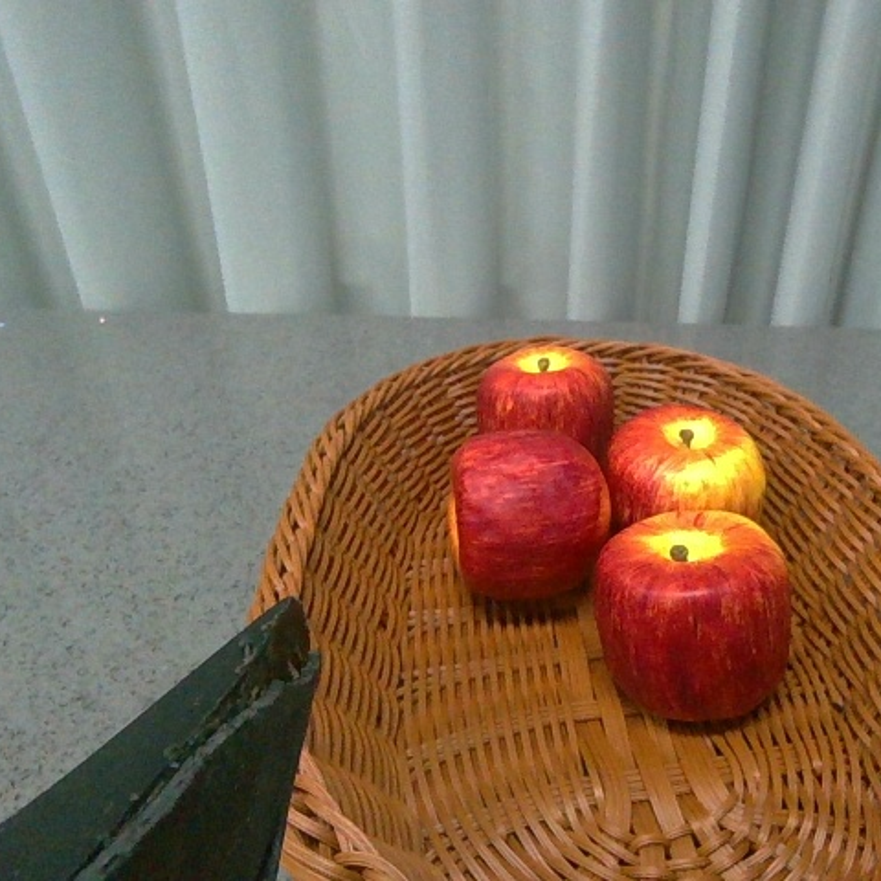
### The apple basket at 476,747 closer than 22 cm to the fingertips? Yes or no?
yes

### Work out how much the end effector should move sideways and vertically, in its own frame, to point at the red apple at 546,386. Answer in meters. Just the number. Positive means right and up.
-0.004, -0.075

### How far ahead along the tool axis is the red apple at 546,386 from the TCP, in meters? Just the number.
0.233

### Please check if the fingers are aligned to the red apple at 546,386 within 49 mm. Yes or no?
no

